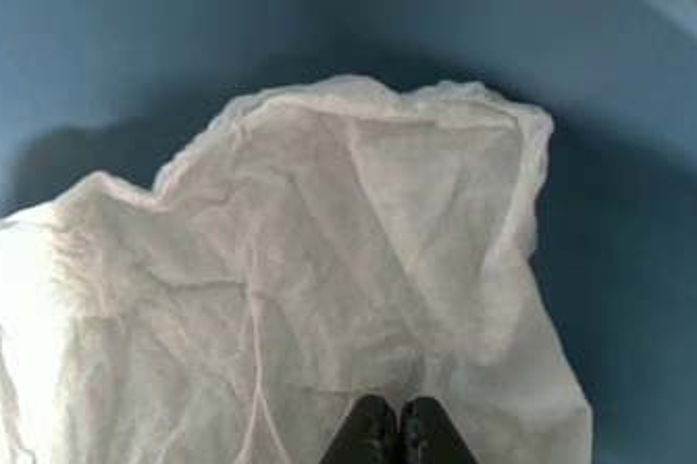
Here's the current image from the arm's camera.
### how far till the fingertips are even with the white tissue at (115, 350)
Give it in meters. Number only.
0.017

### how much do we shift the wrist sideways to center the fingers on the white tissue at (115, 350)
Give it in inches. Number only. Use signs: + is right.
-1.7

